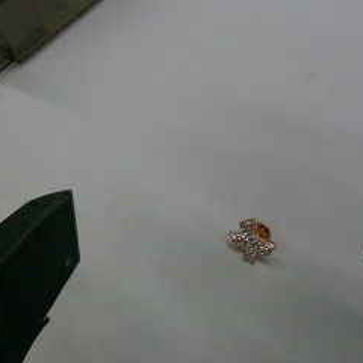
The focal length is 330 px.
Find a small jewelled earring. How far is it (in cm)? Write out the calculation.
Pixel: (253, 241)
Opposite edges: (240, 222), (267, 258)
Span in pixels = √((267 - 240)² + (258 - 222)²) = 45 px
Actual span ≈ 1.7 cm
Distance = focal length · actual span / span in pixels = 330 · 1.7 / 45 = 12.5 cm
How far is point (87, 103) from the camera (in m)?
0.18
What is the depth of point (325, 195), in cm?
14.0
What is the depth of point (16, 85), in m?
0.19
